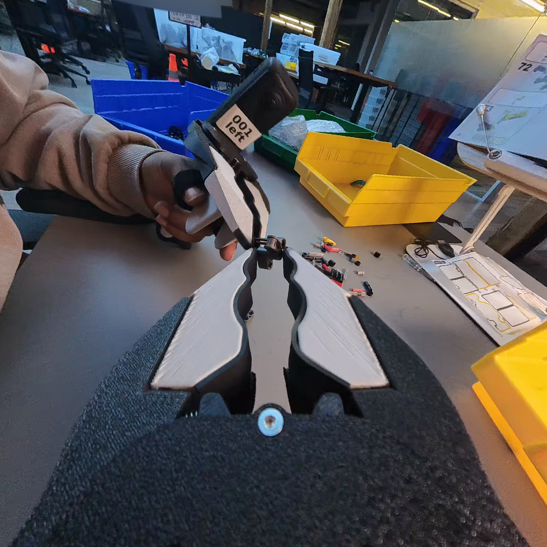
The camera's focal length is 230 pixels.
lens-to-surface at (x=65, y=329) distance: 7.6 inches.
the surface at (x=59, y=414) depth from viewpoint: 6.0 inches.
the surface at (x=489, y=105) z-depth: 12.6 inches.
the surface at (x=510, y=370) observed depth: 7.4 inches.
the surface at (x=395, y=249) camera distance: 15.8 inches.
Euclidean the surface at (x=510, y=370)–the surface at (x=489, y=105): 14.1 inches.
